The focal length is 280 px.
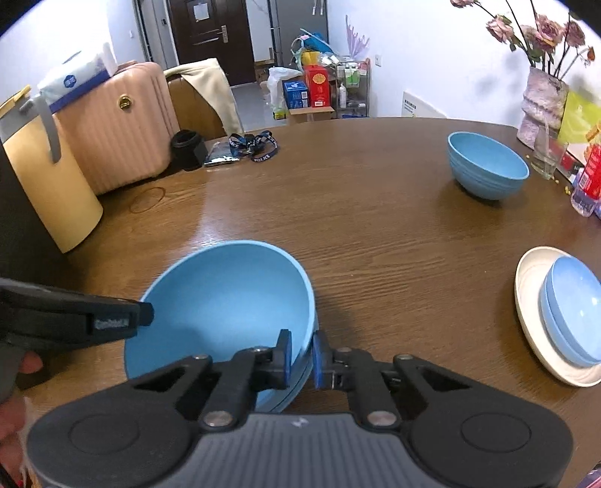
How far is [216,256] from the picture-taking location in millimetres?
203

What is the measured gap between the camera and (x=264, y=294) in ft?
0.675

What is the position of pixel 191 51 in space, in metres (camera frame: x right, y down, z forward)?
(-1.721, -3.443, 3.125)

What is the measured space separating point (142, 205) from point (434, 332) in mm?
488

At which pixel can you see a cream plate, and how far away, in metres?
(533, 319), 0.231 metres

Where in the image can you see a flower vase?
[545,98]

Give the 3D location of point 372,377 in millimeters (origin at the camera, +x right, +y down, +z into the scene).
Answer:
(21, 31, 76)

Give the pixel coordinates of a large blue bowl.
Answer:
(225,300)

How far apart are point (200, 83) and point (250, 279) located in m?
0.639

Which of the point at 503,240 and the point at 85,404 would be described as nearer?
the point at 85,404

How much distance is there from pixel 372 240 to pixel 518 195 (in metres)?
0.329

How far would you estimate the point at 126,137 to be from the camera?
0.395m

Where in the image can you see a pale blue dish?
[575, 312]

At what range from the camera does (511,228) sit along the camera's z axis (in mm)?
332

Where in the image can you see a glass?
[547,156]

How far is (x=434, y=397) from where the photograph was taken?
6.0 cm

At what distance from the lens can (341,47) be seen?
1.885 meters

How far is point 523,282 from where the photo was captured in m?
0.256

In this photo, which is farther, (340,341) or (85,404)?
(340,341)

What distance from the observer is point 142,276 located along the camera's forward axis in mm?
326

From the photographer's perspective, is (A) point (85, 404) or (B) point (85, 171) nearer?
(A) point (85, 404)

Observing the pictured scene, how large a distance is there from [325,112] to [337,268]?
5.478 ft
